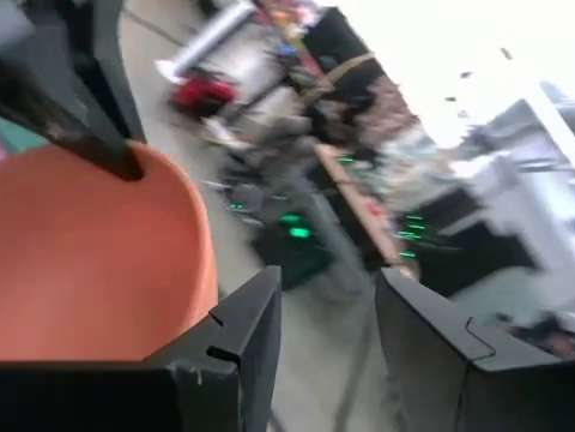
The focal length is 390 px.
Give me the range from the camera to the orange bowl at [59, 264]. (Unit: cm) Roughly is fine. Roughly 21 centimeters
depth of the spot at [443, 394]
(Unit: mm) Roughly 66 millimeters
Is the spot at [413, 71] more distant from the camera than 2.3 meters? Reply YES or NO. YES
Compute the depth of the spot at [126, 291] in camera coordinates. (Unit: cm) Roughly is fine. Roughly 20 centimeters
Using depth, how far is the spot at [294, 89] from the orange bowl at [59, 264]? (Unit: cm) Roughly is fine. Roughly 347 centimeters
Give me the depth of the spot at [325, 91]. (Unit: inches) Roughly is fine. Roughly 137 inches
